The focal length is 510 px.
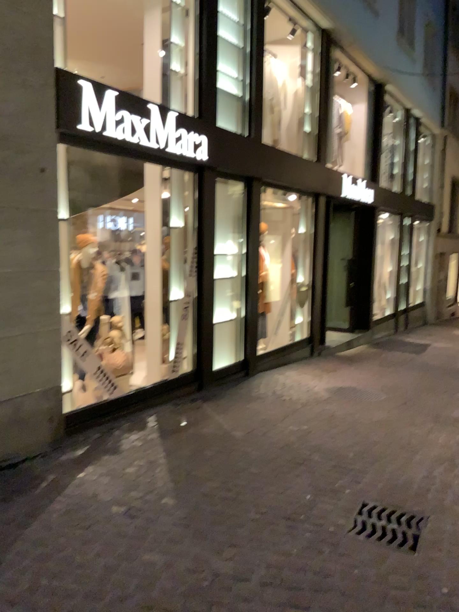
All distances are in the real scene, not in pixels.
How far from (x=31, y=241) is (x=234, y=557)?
2461 millimetres

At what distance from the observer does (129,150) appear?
442 centimetres

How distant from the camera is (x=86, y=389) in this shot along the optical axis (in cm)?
442

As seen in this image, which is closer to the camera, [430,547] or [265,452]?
[430,547]

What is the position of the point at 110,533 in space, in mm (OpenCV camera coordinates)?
(-617, 1216, 2643)

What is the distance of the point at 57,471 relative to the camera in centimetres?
336

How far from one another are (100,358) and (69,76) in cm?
231

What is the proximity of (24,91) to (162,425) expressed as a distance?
9.22 feet

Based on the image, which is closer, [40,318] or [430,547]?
[430,547]

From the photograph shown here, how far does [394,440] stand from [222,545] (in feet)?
7.32

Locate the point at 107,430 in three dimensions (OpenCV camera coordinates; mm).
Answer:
(-1001, 1085, 4207)

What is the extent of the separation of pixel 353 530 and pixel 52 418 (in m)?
2.32

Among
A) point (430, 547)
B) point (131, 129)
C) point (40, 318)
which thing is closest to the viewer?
point (430, 547)

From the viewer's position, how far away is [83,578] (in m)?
2.26

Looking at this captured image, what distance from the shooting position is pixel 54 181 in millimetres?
3766

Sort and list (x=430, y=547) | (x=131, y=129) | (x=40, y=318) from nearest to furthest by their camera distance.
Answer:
(x=430, y=547) → (x=40, y=318) → (x=131, y=129)

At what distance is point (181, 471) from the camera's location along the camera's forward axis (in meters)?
3.48

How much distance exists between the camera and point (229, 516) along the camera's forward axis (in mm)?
2885

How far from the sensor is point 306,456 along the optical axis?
3855mm

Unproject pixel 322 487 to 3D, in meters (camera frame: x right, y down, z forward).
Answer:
(0.62, 1.24, 3.34)

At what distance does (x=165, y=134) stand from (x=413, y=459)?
3555mm

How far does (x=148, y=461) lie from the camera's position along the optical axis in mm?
3609
